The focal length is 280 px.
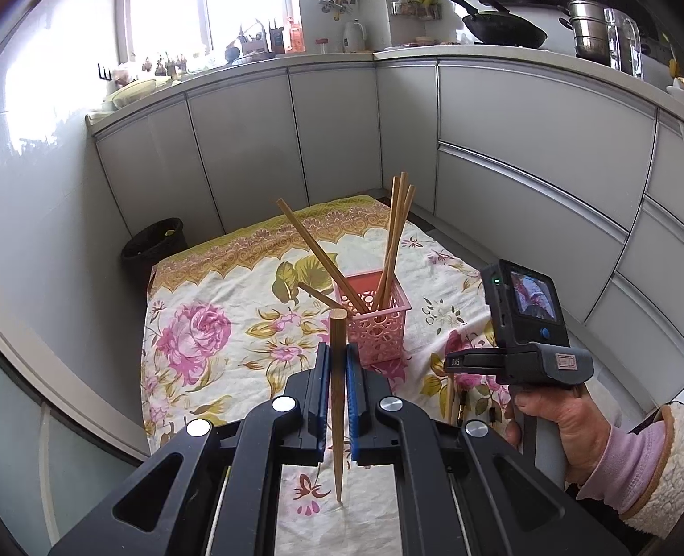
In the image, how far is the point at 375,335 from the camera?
31.9 cm

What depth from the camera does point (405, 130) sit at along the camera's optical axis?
40.51 inches

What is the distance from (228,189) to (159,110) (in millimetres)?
457

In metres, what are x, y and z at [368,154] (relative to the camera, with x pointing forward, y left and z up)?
(1.231, -0.128, 0.597)

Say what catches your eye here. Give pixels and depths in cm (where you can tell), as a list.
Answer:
- black bin (154,251): 71.8 cm
- pink perforated holder (376,325): 30.5 cm
- floral cloth (215,304): 46.4 cm
- wok (504,30)

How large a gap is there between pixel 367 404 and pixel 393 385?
27.0cm

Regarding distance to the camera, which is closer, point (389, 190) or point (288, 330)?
point (288, 330)

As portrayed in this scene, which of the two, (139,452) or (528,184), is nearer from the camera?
(139,452)

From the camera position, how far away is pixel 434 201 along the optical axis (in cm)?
106.5

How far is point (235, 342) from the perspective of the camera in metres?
0.398

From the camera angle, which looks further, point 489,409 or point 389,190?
point 389,190

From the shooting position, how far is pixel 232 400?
1.060 feet

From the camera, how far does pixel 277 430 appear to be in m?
0.069

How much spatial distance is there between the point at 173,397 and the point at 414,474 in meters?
0.399

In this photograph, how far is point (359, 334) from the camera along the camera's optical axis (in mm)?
311

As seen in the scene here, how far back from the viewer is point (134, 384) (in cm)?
56.5

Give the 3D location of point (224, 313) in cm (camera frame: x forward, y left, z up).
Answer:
(44.6, 20.3, -6.0)

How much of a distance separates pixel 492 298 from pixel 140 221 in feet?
3.931
